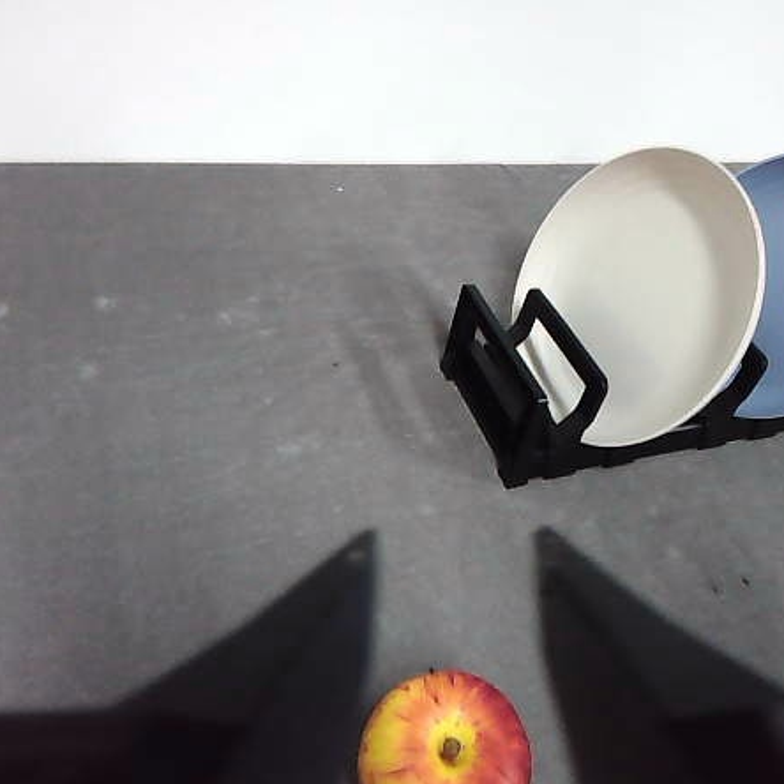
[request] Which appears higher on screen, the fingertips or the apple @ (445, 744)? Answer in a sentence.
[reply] In the camera image, the fingertips appear higher than the apple @ (445, 744).
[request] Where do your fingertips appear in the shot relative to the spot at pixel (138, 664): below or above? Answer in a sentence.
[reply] In the shot, the fingertips are above the spot at pixel (138, 664).
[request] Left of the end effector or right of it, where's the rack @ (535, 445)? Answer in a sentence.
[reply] The rack @ (535, 445) lies to the gripper's right.
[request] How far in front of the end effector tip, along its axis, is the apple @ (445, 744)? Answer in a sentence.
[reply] Measured along the approach axis, the fingertips are short of the apple @ (445, 744) by 142 mm.
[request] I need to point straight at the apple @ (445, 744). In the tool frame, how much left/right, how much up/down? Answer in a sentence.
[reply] The sideways and vertical offset from the gripper's axis to the apple @ (445, 744) is 4 mm to the left and 177 mm down.
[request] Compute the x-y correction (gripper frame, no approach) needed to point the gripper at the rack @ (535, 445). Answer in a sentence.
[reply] To center the rack @ (535, 445) on the tool axis, the gripper moves 51 mm to the right and 139 mm down.
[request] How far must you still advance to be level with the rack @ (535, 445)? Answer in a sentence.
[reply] The forward distance from the fingertips along the gripper's axis to the rack @ (535, 445) is 354 mm.
